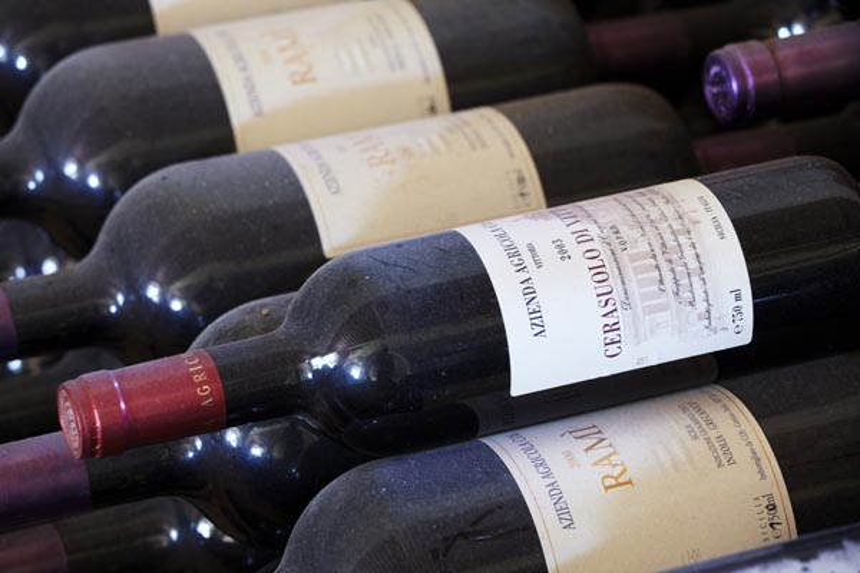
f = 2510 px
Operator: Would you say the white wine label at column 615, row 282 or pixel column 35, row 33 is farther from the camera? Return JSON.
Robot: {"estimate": "pixel column 35, row 33"}
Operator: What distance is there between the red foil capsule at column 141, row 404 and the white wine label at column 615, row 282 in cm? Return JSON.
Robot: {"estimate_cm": 19.0}
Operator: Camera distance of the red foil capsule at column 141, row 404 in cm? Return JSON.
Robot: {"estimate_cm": 95.0}
